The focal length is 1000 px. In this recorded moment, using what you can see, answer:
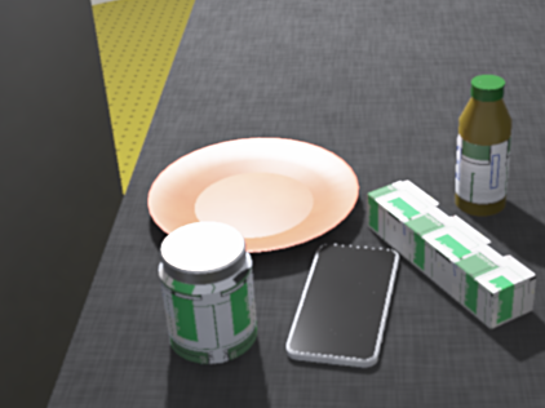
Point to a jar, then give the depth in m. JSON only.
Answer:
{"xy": [208, 292], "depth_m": 0.773}

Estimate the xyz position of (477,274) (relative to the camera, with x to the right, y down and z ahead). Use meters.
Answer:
(0.170, 0.059, 0.837)

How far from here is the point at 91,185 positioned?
5.392 ft

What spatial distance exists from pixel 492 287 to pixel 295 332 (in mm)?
166

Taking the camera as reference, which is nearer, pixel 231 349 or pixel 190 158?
pixel 231 349

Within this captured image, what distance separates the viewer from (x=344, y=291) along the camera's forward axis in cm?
87.7

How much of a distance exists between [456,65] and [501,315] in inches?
19.67

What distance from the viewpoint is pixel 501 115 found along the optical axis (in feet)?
3.036

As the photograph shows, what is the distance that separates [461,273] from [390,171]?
0.754 ft

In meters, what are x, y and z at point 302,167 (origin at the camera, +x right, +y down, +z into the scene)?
(0.032, -0.039, 1.053)

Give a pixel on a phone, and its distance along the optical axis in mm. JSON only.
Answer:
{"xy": [344, 306], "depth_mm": 859}

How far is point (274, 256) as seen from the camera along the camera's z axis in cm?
94.0

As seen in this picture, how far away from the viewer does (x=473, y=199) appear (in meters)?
0.968

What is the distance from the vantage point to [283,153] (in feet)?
3.518

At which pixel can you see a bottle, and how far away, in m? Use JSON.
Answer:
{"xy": [483, 149], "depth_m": 0.935}

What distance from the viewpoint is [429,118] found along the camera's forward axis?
45.11 inches

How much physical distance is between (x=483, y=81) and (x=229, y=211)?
27.6cm

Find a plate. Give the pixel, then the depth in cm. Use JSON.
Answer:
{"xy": [256, 191], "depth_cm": 102.9}

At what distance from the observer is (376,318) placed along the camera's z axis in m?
0.844
